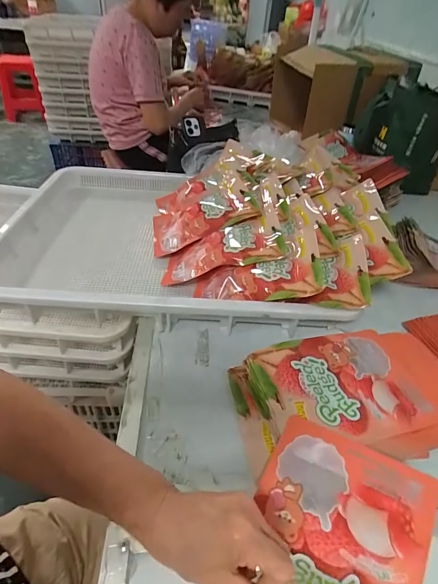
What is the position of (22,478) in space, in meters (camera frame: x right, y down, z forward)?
(-0.159, 0.150, 0.281)

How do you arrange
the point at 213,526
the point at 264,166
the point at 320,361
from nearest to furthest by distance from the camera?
the point at 213,526 < the point at 320,361 < the point at 264,166

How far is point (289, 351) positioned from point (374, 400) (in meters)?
0.121

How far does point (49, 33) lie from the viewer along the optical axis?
55.74 inches

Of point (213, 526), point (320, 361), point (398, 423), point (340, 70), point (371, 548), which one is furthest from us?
point (340, 70)

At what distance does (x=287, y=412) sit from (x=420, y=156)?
933mm

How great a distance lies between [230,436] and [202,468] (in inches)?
1.91

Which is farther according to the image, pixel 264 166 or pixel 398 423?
pixel 264 166

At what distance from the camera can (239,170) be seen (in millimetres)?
803

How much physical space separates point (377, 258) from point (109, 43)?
1.213 m

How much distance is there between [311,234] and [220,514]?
0.462m

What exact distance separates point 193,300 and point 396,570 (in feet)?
1.218

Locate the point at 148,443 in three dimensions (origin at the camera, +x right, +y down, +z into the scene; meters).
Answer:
(-0.086, 0.183, 0.421)

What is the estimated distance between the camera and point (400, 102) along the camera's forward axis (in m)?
0.907

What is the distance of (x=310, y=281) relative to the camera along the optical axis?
1.728ft

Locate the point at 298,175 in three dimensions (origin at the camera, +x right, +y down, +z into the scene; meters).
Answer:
(0.182, -0.266, 0.794)

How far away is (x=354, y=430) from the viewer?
40.5 cm

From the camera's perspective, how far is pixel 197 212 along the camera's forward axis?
0.679 m

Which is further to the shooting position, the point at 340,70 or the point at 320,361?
the point at 340,70

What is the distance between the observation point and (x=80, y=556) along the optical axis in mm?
429

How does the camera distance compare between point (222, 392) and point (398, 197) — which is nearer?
point (222, 392)

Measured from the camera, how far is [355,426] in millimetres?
410

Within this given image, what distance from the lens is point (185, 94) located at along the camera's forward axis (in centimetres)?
155.8
